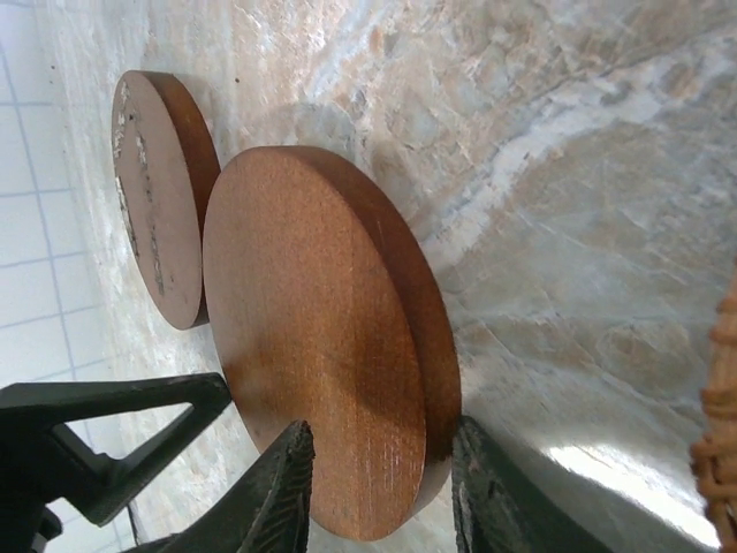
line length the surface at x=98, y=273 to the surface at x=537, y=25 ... 43.7 centimetres
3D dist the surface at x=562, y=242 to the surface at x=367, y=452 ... 6.6 centimetres
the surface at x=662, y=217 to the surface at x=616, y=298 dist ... 1.3 centimetres
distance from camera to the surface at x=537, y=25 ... 6.6 centimetres
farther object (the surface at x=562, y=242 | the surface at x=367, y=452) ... The surface at x=367, y=452
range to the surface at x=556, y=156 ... 6.8 centimetres
